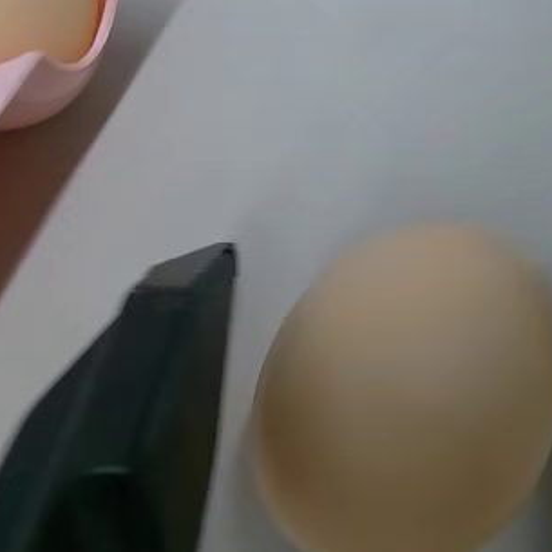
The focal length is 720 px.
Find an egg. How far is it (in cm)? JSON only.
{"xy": [408, 400], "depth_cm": 8.2}
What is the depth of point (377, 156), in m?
0.123
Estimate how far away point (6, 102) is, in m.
0.104
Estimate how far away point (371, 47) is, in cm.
13.4
